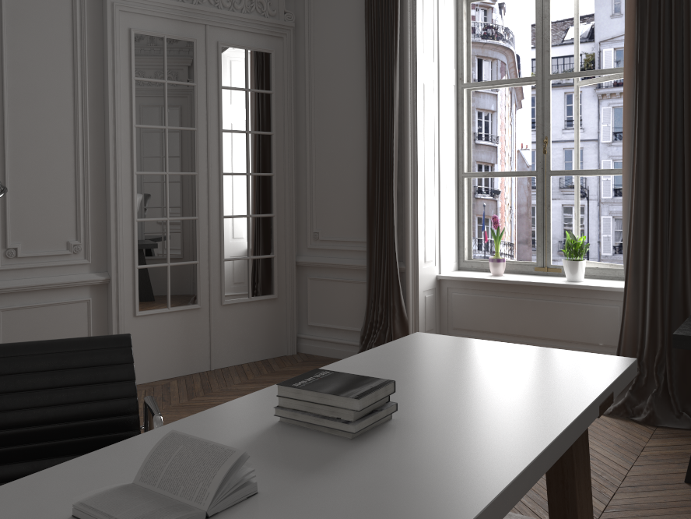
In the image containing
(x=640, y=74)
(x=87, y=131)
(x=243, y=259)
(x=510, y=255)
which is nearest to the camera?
(x=640, y=74)

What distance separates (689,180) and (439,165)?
193 cm

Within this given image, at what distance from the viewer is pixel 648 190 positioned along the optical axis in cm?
412

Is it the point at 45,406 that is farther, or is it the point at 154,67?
the point at 154,67

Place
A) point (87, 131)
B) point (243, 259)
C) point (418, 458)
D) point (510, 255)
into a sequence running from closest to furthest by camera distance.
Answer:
point (418, 458)
point (87, 131)
point (243, 259)
point (510, 255)

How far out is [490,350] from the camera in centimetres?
267

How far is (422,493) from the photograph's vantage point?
1441 mm

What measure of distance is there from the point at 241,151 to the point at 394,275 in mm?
1545

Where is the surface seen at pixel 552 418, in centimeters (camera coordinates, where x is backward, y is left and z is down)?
(-189, -56, 42)

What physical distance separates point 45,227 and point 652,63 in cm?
397

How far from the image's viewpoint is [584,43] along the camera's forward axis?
7.74 m

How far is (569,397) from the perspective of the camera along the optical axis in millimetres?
2069

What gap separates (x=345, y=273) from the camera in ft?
18.4

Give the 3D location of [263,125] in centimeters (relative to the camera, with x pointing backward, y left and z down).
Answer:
(-549, 66, -108)

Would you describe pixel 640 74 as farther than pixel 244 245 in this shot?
No

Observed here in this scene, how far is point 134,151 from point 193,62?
829 millimetres

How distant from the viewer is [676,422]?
4.02 metres

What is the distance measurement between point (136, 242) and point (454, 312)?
2.47m

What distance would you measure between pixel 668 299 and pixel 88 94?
3.95 m

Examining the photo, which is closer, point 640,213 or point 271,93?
point 640,213

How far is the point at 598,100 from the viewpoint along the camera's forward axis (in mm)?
7728

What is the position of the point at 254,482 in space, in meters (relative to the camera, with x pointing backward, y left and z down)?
(-1.44, 0.18, 0.45)

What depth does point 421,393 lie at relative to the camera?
2.12 metres
